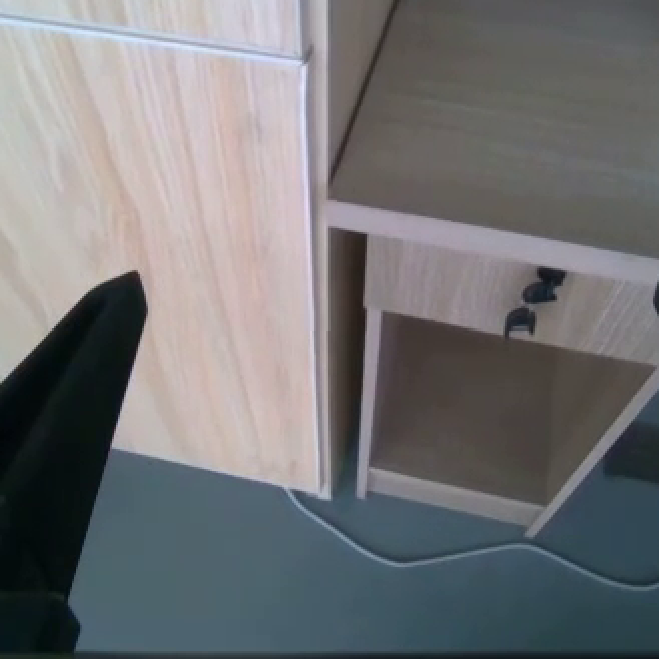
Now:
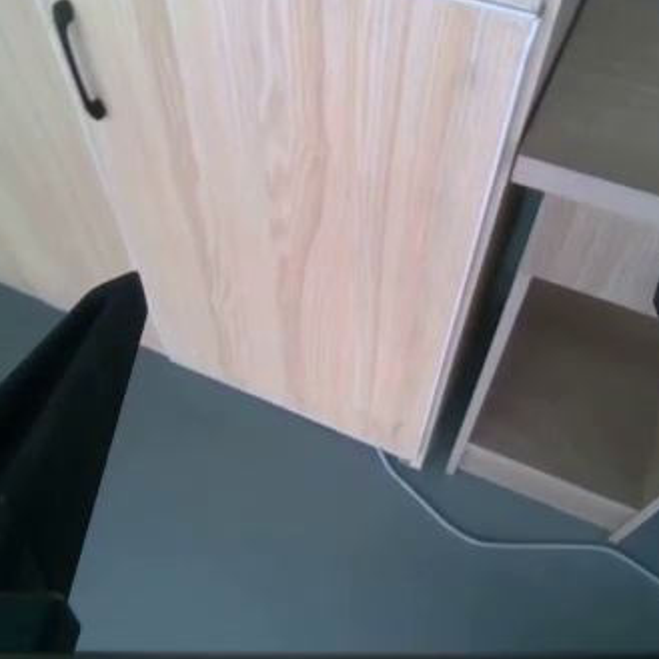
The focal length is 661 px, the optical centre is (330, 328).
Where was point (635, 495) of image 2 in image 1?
[541, 491]
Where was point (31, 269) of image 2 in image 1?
out of view
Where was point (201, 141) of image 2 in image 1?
[5, 218]
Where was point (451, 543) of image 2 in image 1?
[371, 570]
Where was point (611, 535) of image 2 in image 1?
[527, 531]
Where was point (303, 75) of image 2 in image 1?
[86, 142]
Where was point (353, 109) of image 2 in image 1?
[149, 171]
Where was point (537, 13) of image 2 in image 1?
[303, 58]
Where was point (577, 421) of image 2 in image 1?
[476, 426]
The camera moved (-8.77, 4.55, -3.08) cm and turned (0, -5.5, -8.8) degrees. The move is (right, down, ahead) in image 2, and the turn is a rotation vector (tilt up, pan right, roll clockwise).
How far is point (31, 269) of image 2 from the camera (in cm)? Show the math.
Match in image 1: out of view, so can't triangulate
Depth ≈ 104.0 cm
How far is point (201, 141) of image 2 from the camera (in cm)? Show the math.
Match in image 1: (5, 218)
Lens distortion: small
Corrected for the turn = (5, 218) rotated by (0, 5.5, 8.8) degrees = (100, 181)
Disparity in x = 100 - 201 = -101 px
Pixels from centre = 100 - 330 = -230 px
Depth = (focal length * move right - pixels from centre * move ahead) / disparity = (661 * (-8.77) - (-230) * (-3.08)) / (-101) = (-5796.97 - 708.4) / (-101) = -6505.37 / (-101) = 64.4 cm
